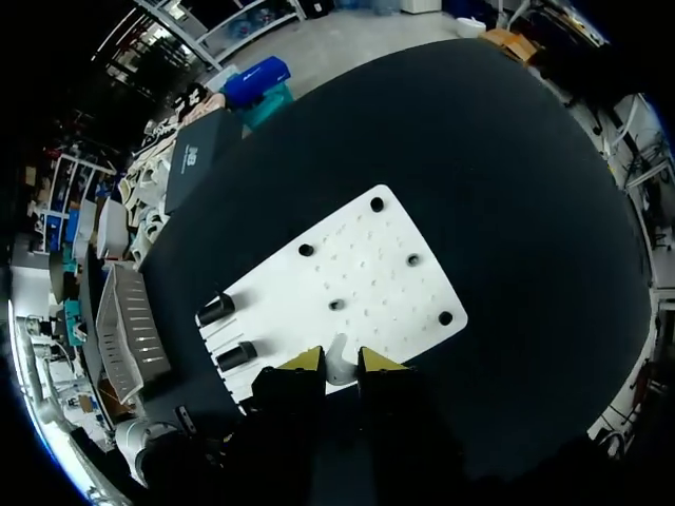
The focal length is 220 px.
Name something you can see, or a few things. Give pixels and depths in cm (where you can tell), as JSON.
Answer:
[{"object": "small white earbud", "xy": [338, 369]}, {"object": "plate", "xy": [359, 276], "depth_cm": 20.5}]

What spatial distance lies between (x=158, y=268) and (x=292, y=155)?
1.044 feet

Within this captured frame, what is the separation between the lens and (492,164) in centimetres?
18.2

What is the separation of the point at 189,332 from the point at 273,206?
0.23 metres

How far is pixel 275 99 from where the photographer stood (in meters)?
0.83

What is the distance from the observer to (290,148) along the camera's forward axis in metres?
0.24

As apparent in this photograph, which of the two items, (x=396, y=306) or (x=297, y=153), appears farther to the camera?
(x=297, y=153)

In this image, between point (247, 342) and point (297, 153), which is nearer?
point (247, 342)

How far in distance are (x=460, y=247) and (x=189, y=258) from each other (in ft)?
1.17

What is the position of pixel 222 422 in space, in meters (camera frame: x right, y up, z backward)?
(-0.192, -0.252, -0.251)

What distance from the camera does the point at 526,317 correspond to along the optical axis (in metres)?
0.17

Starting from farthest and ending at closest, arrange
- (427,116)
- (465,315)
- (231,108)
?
(231,108), (427,116), (465,315)

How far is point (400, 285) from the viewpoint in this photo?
195mm

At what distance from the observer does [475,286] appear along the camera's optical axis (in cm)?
18.3

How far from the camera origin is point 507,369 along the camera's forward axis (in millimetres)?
166

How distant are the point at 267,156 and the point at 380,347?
26.1 cm

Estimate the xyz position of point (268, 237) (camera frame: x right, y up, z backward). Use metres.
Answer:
(-0.084, 0.031, -0.242)

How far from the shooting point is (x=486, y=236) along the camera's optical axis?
0.599 feet
